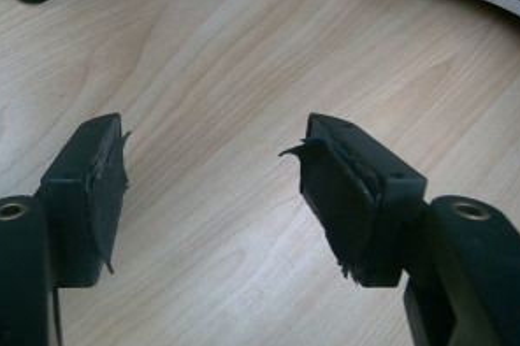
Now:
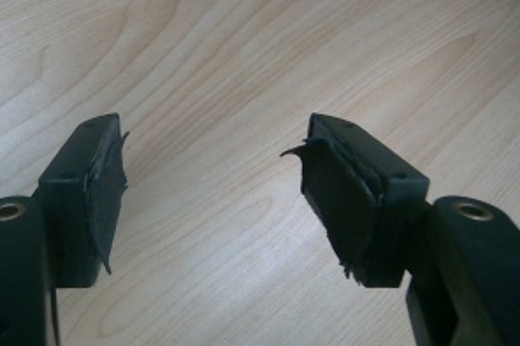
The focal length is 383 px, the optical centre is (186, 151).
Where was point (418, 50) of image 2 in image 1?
[392, 81]
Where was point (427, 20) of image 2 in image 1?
[400, 49]
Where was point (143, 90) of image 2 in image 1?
hidden
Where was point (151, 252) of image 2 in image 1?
[120, 315]
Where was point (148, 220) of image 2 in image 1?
[116, 282]
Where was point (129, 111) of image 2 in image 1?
hidden
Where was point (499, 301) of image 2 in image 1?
on the gripper
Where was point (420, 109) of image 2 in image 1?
[396, 144]
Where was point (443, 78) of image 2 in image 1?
[419, 109]
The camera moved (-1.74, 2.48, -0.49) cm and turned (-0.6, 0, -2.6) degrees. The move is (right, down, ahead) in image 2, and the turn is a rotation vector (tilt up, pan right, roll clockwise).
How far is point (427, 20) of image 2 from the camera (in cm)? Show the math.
Same point in image 1: (400, 49)
Lens distortion: small
Without the rotation = (400, 49) rotated by (0.6, 0, 2.6) degrees = (405, 55)
Shift in y = 55 − 20 = 35 px
Pixels from centre = 55 − 151 = -96 px
Depth = (focal length × move down − pixels from centre × move ahead) ÷ shift = (383 × 2.48 − (-96) × (-0.49)) ÷ 35 = (949.84 − 47.04) ÷ 35 = 902.8 ÷ 35 = 25.8 cm
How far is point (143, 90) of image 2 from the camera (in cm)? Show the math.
Same point in image 1: hidden, so can't triangulate
Estimated depth ≈ 20.0 cm
